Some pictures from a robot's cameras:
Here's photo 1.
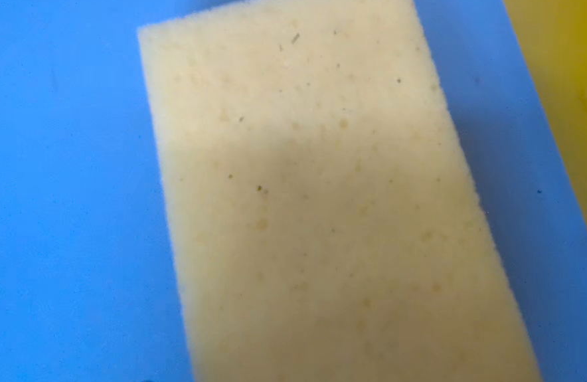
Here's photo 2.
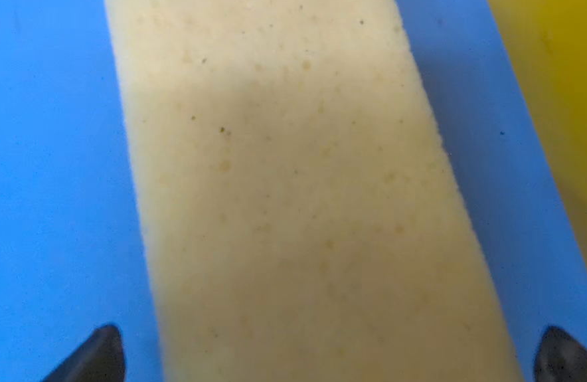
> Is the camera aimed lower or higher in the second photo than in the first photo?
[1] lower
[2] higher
[1]
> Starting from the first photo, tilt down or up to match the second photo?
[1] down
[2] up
[1]
